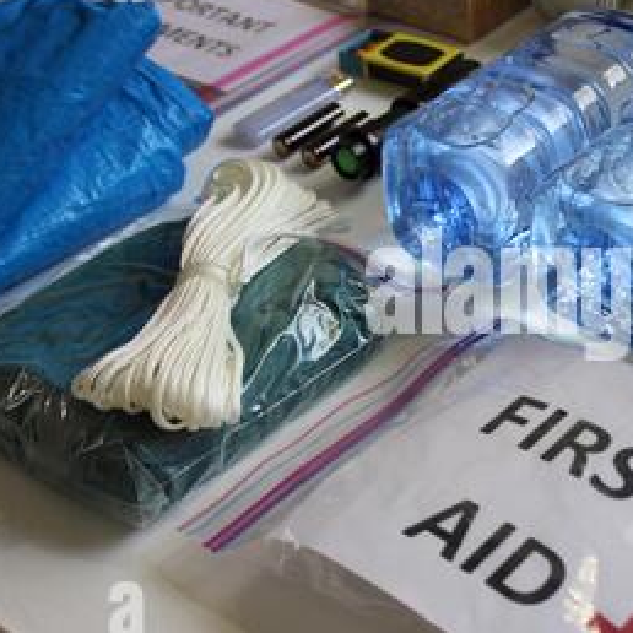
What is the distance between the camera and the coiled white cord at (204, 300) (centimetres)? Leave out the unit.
87.9
